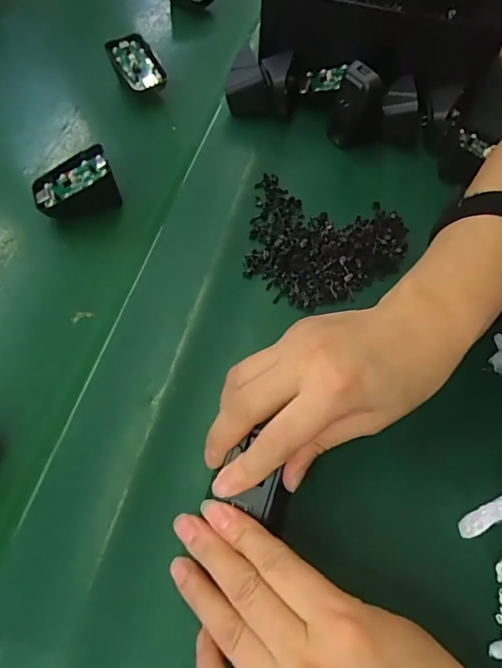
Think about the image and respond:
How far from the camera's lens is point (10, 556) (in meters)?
0.24

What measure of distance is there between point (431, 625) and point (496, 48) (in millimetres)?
467

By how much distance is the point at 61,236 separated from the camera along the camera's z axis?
37.0cm

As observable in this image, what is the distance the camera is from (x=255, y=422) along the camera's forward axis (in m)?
0.23

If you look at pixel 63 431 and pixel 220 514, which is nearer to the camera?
pixel 220 514

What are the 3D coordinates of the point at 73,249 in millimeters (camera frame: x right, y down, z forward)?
(-148, -71, 372)

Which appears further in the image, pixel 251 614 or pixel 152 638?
pixel 152 638

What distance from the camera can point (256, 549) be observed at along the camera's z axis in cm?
21.0

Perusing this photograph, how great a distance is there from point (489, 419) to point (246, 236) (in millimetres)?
222

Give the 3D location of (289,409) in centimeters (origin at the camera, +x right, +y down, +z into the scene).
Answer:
(1.8, 3.6, 21.2)

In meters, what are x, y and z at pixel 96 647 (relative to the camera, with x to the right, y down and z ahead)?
(-0.077, 0.156, 0.223)

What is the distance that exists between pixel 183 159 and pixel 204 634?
39.6cm

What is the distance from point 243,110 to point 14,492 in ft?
1.28

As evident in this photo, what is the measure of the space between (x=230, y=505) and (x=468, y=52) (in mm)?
451

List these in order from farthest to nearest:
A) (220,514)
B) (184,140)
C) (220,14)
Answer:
(220,14) > (184,140) > (220,514)

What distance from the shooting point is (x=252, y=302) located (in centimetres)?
33.9

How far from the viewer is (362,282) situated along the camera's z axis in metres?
0.34

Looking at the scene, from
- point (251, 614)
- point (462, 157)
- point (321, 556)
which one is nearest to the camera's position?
point (251, 614)

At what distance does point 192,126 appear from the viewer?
0.46 metres

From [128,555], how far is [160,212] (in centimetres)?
28.7

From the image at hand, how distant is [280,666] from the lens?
7.08 inches

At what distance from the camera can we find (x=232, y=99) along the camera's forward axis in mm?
435

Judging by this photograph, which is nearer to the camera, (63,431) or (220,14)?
(63,431)
